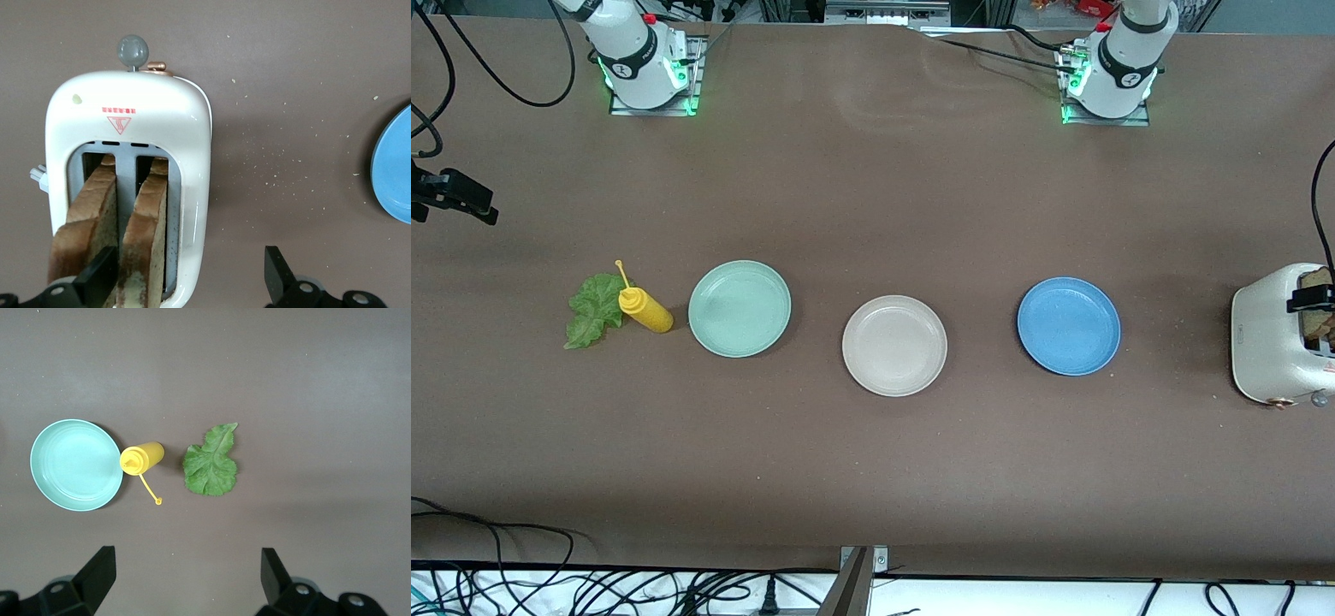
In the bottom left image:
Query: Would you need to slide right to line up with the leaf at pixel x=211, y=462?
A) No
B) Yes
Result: B
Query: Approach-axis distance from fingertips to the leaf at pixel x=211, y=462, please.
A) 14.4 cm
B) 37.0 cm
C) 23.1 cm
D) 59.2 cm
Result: B
